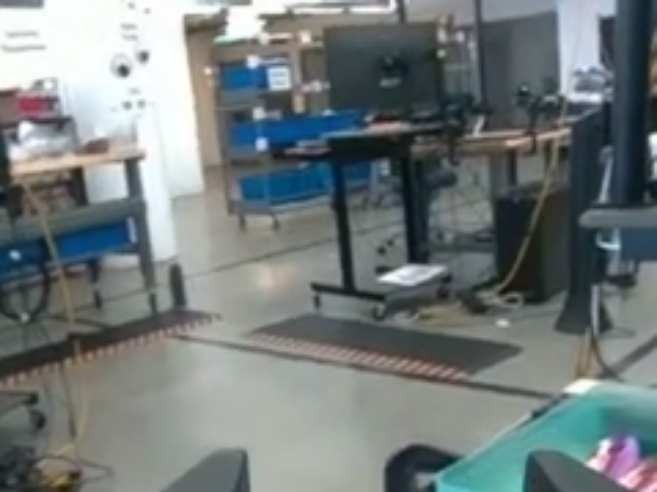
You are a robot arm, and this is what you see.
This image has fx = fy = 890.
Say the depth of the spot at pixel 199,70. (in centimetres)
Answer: Its depth is about 600.4 cm.
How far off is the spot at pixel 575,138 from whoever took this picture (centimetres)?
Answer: Roughly 401.2 cm.
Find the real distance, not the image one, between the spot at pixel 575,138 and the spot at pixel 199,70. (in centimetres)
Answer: Close to 286.8 cm.
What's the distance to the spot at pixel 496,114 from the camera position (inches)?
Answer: 213.8 in.
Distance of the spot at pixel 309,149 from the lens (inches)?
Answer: Approximately 195.7 in.
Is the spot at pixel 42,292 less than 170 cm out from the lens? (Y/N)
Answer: N
